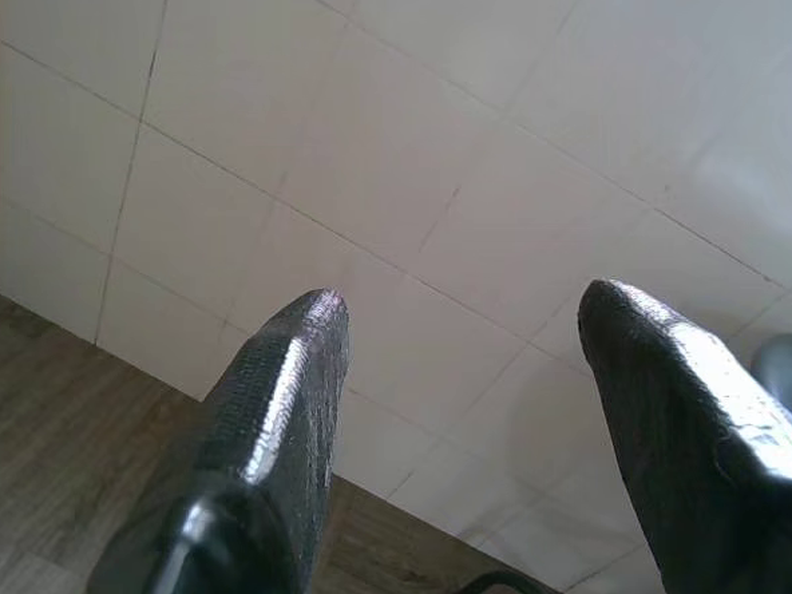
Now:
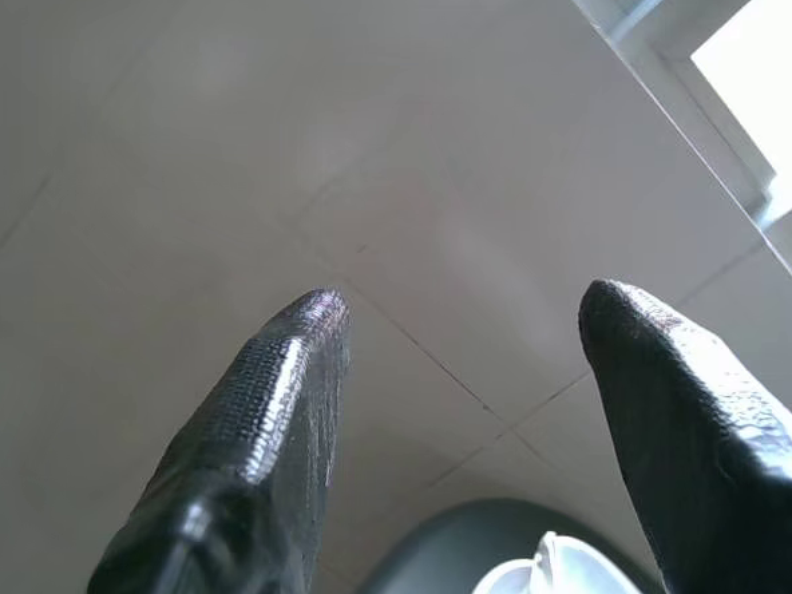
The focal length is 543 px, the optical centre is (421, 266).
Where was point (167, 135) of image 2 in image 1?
[523, 145]
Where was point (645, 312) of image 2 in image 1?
on the gripper
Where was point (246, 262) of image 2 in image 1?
[581, 213]
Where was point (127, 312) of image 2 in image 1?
[502, 261]
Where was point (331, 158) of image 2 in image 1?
[636, 134]
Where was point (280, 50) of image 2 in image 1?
[596, 74]
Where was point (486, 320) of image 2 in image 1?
[761, 217]
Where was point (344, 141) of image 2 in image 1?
[644, 120]
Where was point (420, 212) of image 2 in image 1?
[704, 154]
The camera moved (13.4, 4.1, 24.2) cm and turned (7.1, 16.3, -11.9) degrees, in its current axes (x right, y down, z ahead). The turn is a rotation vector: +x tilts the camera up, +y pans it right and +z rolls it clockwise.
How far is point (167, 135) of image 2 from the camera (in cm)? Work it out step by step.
Same point in image 1: (523, 145)
Lens distortion: small
Corrected for the turn = (523, 145) rotated by (-7.1, -16.3, 11.9) degrees = (383, 222)
Disparity in x = 383 - 167 = 216 px
Pixels from centre = 383 - 421 = -38 px
Depth = (focal length * move right - pixels from centre * move ahead) / disparity = (543 * 13.4 - (-38) * 24.2) / 216 = (7276.2 - (-919.6)) / 216 = 8195.8 / 216 = 37.9 cm
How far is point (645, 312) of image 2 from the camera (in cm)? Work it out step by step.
Same point in image 1: it moves with the camera, so can't triangulate
Depth by eye ~ 8.2 cm
